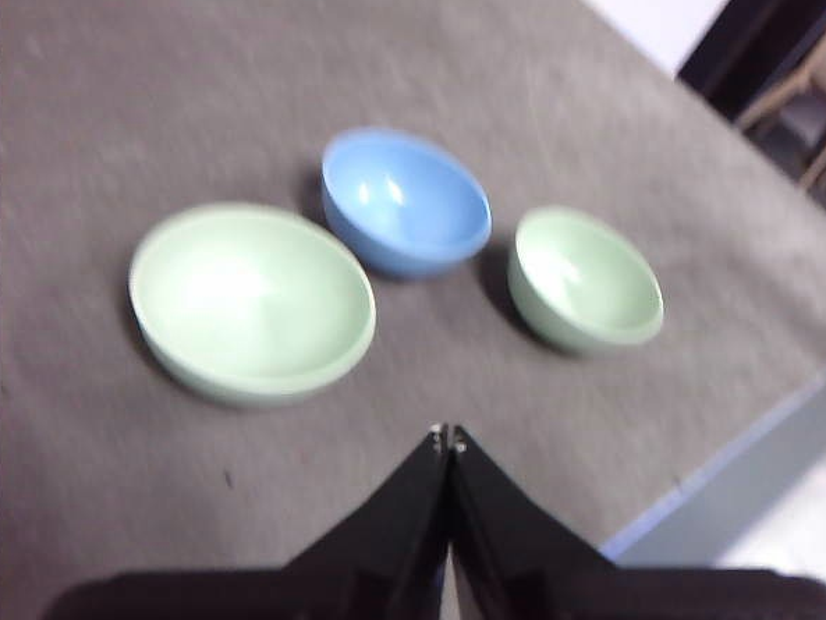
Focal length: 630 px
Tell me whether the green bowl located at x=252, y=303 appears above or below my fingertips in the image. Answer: Above.
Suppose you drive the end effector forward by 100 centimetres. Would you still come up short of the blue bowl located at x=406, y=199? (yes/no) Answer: No.
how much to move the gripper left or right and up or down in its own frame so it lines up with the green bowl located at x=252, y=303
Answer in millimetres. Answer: Left: 129 millimetres, down: 65 millimetres.
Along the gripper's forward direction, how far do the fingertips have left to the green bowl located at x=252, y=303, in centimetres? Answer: 28.2 centimetres.
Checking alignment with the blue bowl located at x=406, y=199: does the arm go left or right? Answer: Left.
